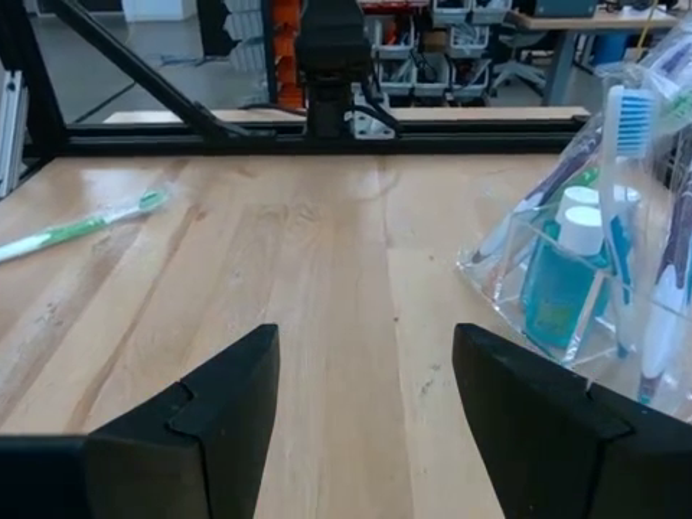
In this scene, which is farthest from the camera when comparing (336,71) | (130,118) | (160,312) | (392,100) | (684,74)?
(392,100)

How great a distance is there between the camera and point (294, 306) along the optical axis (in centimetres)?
35.1

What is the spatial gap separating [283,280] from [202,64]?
3.99m

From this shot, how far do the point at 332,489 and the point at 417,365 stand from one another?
99 millimetres

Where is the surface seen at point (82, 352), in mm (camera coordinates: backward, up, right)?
(-310, -64, -182)

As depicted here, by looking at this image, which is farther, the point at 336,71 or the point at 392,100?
the point at 392,100

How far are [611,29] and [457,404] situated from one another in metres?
2.10

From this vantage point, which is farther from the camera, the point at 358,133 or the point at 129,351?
the point at 358,133

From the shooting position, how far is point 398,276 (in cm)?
38.2

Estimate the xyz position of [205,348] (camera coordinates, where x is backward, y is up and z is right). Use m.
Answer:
(-0.315, -0.061, -0.097)

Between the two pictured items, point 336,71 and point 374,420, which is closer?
point 374,420

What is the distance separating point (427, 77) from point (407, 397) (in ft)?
6.82

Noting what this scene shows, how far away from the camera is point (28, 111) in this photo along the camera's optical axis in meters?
0.55

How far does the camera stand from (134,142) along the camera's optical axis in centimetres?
58.5

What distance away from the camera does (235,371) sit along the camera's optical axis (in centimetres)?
7.8

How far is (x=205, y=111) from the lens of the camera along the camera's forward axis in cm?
57.0

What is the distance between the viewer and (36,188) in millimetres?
517

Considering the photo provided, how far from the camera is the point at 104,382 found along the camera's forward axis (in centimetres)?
28.9

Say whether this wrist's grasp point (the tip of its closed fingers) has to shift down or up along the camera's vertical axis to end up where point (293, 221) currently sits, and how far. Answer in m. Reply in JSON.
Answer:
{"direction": "up", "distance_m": 0.056}

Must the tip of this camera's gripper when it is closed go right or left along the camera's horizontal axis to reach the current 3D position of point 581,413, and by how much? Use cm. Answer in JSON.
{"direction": "right", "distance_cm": 2.8}

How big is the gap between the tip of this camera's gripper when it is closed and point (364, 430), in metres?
0.17

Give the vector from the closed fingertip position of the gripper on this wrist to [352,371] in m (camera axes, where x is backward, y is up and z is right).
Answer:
(-0.191, -0.053, -0.001)

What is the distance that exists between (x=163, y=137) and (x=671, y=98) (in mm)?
537

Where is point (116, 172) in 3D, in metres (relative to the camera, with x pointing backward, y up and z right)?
(-0.549, 0.106, -0.280)

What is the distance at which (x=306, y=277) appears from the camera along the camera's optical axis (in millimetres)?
382

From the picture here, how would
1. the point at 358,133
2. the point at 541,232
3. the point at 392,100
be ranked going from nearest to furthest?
the point at 541,232 < the point at 358,133 < the point at 392,100

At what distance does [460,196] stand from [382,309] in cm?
20.0
